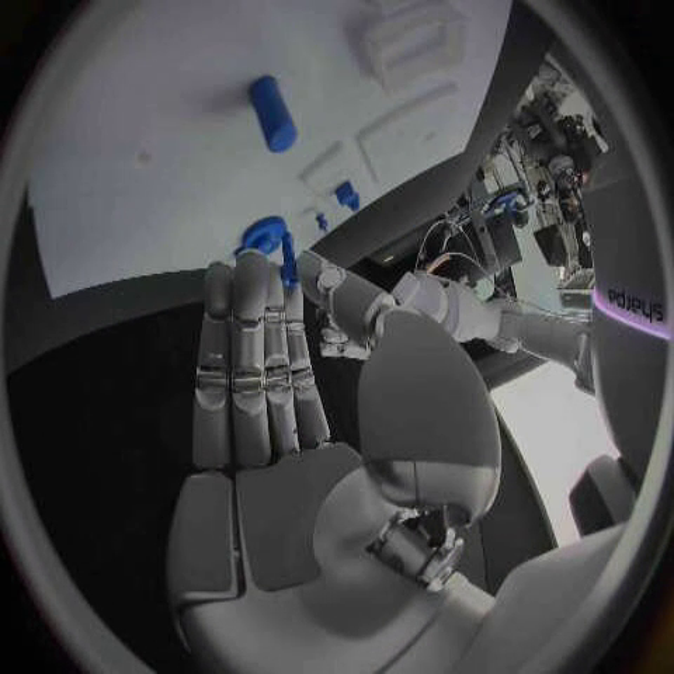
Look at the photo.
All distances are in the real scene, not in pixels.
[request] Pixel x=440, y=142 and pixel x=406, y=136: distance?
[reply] Straight line: 7.6 centimetres.
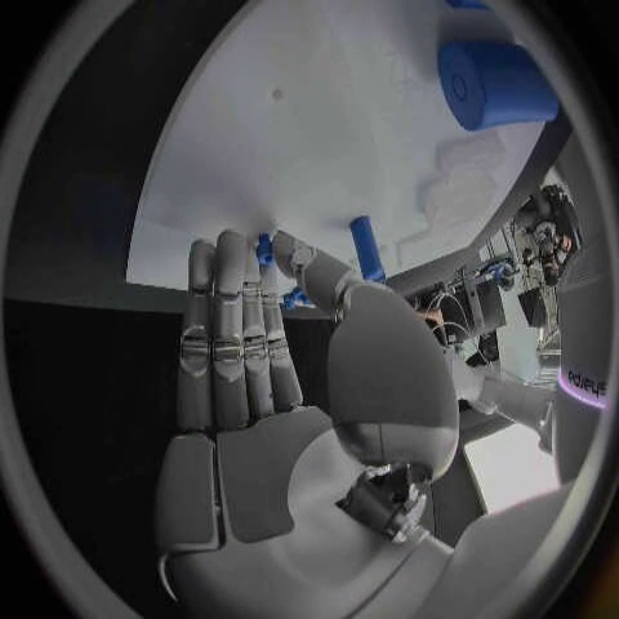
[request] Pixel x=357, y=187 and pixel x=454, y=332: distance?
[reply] Straight line: 143.0 centimetres.
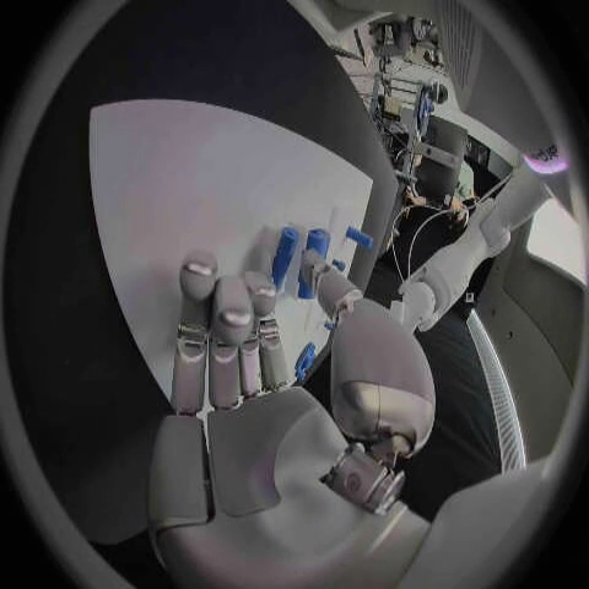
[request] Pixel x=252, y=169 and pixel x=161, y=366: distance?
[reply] Straight line: 14.5 centimetres.
